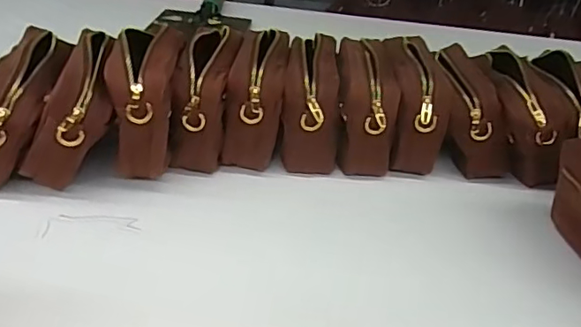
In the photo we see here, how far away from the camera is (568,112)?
634 millimetres

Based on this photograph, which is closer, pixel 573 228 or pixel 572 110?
pixel 573 228

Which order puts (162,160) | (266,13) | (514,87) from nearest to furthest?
(162,160), (514,87), (266,13)

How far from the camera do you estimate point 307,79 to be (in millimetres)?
592

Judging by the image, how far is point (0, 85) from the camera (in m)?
0.512

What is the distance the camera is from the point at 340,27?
3.798 ft

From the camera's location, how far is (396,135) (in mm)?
632

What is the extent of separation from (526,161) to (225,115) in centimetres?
36.4

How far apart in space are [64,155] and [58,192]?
0.179 ft

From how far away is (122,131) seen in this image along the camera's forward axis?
1.768 feet

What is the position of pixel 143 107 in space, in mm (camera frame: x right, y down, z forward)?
(-142, -54, 525)

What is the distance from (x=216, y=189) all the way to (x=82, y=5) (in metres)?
0.910

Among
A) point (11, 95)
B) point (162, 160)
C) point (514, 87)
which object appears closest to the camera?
point (11, 95)

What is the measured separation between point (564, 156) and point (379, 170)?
19.7cm

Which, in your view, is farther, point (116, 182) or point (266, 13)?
point (266, 13)

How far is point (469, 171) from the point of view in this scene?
66.0 centimetres

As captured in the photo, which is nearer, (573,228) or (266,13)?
(573,228)

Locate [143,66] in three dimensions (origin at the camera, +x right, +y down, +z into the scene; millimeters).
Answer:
(-146, -96, 541)

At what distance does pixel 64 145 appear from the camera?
519mm

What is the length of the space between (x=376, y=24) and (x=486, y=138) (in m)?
0.588

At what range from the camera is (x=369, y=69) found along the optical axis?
1.997 feet

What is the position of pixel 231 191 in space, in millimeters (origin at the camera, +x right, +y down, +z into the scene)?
(-64, 30, 592)

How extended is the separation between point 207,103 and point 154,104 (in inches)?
2.58
